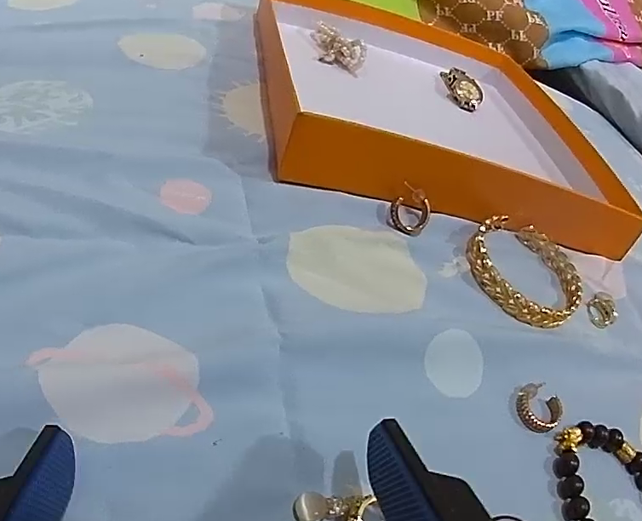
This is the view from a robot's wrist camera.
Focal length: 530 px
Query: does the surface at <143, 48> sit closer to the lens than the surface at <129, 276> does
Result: No
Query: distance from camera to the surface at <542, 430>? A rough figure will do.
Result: 6 in
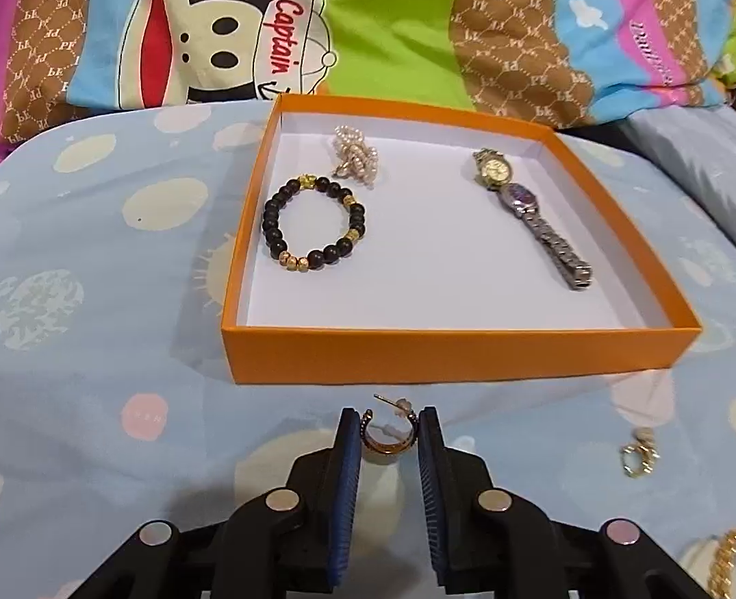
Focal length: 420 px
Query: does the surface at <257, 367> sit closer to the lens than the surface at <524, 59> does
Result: Yes
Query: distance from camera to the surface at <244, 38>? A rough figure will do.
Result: 13 in
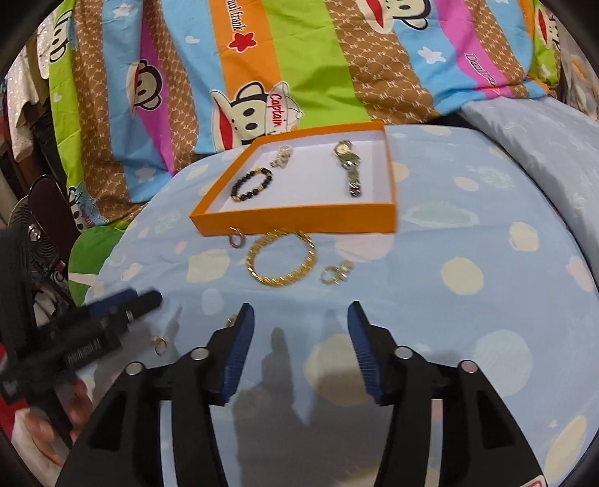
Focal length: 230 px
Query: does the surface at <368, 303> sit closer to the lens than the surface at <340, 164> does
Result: Yes
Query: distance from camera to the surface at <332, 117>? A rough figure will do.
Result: 16 in
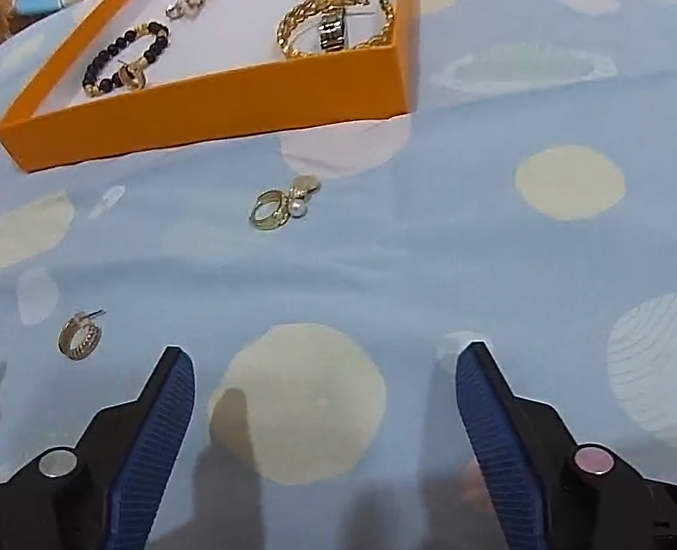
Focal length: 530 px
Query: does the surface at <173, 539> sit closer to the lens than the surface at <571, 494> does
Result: No
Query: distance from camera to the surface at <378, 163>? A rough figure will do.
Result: 7 in
